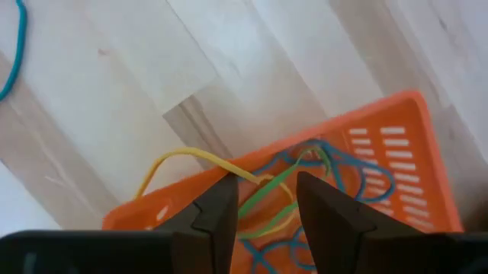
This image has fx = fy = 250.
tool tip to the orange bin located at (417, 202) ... 104 mm.
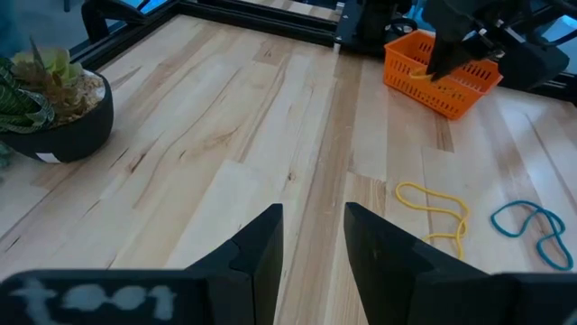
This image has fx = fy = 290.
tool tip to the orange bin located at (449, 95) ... 372 mm.
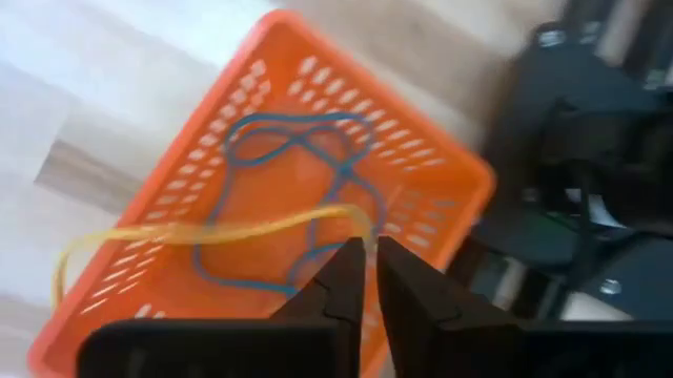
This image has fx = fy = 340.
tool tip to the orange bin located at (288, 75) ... 94 mm.
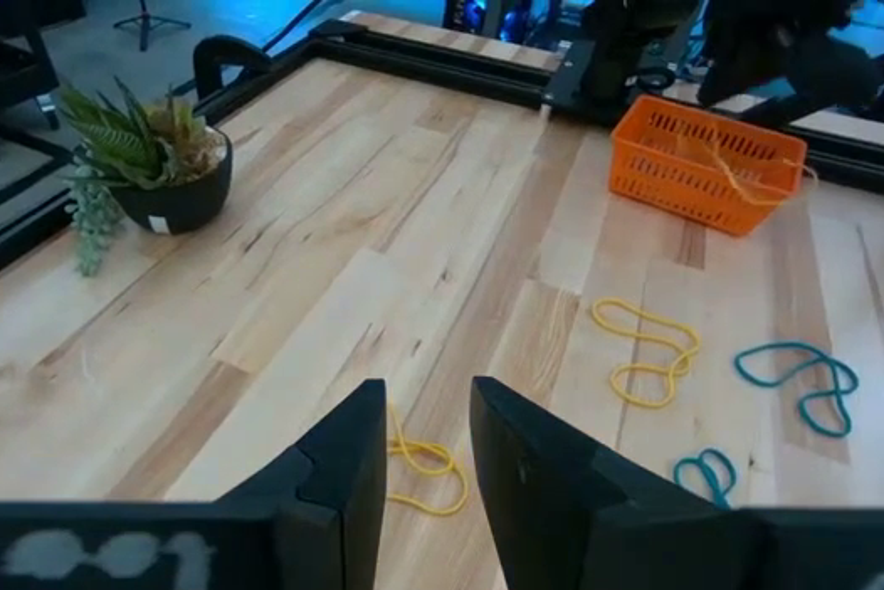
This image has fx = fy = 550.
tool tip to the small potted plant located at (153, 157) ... 350 mm.
